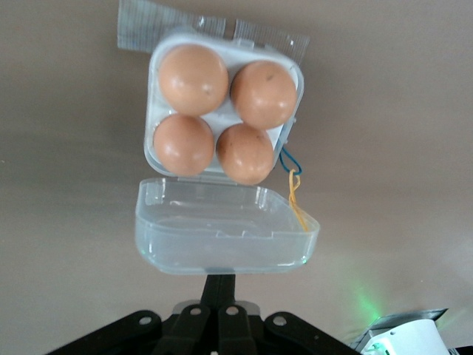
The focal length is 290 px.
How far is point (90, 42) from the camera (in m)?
0.186
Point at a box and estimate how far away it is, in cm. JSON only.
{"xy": [212, 121], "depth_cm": 20.1}
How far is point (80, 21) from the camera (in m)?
0.178
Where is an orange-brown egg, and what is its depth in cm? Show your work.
Position in the image: (193, 79)
Endpoints: (193, 44), (193, 115)
Apparent size = 115 - 44 = 71 px
True size ≈ 4.0 cm
Depth = focal length · true size / apparent size = 290 · 4.0 / 71 = 16.3 cm
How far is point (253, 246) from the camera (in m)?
0.177
